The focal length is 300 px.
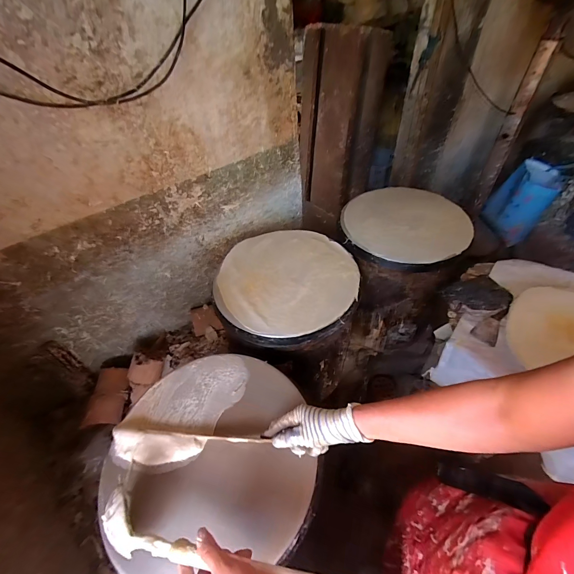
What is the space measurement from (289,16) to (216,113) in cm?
28.2

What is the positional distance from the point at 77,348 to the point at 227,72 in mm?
882

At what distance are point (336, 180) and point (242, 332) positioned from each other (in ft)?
5.051

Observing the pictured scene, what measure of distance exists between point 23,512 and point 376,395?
1.149m

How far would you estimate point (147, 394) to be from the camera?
601 mm

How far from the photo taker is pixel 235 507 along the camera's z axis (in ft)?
1.534

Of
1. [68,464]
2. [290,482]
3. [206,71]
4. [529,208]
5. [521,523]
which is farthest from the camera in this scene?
[529,208]

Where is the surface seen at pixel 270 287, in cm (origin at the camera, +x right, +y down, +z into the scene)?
(-4.1, 0.1, 76.2)

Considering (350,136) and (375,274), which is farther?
(350,136)

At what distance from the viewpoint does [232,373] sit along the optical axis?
0.612 m

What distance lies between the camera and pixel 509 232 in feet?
5.271

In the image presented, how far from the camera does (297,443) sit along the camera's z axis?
457mm

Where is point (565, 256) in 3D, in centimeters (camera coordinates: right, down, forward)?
(147.3, -16.2, 158.1)

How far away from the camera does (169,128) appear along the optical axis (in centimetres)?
71.2

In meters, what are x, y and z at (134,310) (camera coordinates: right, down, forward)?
(-0.486, 0.075, 0.955)

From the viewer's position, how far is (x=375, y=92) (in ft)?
4.691

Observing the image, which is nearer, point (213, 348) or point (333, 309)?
point (333, 309)

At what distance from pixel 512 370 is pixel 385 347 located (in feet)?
1.350

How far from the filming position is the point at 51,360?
86.8 centimetres

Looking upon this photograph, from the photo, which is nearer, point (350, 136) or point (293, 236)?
point (293, 236)

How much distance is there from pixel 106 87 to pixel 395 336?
1.060 metres

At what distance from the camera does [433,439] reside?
0.387 metres

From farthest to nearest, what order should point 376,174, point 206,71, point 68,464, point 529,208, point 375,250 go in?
point 376,174, point 529,208, point 68,464, point 375,250, point 206,71
